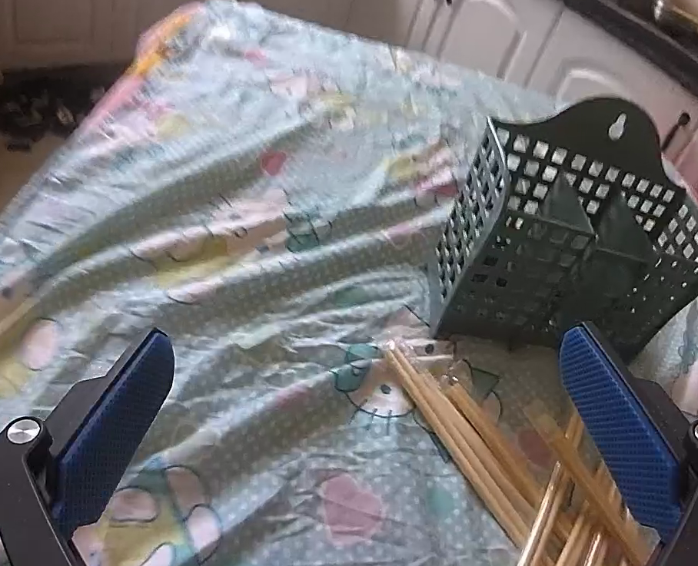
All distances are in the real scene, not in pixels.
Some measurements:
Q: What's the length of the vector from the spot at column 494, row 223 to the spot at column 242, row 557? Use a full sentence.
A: The direct distance between the spot at column 494, row 223 and the spot at column 242, row 557 works out to 20.1 cm.
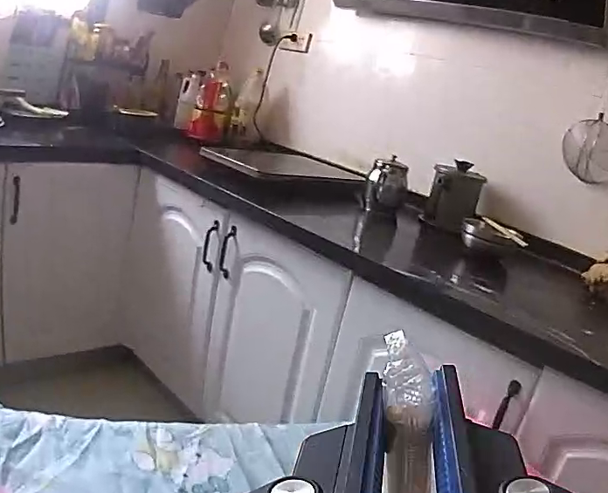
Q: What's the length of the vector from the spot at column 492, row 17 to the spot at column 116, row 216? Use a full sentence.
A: The direct distance between the spot at column 492, row 17 and the spot at column 116, row 216 works out to 117.1 cm.
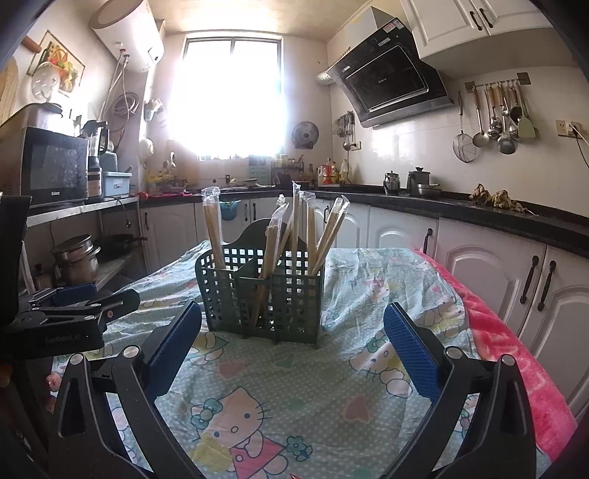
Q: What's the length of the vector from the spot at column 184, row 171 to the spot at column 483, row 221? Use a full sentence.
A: The direct distance between the spot at column 184, row 171 and the spot at column 483, row 221 works out to 216.8 cm.
